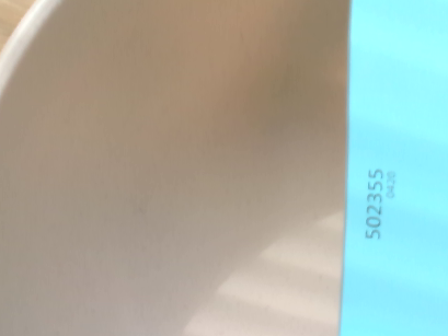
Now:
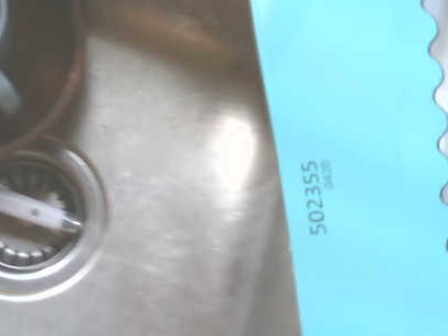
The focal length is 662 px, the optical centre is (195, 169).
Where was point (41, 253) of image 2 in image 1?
out of view
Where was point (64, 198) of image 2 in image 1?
out of view
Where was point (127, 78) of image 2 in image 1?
out of view
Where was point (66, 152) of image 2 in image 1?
out of view
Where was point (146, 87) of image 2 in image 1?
out of view
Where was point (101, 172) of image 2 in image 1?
out of view
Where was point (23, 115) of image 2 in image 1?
out of view
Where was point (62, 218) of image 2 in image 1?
out of view
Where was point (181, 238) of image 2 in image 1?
out of view
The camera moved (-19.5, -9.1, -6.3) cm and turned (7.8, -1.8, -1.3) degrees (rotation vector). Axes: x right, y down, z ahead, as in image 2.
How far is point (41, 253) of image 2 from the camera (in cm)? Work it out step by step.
Match in image 1: out of view, so can't triangulate
Depth ≈ 48.6 cm
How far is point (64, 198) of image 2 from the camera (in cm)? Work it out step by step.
Match in image 1: out of view, so can't triangulate
Depth ≈ 49.0 cm
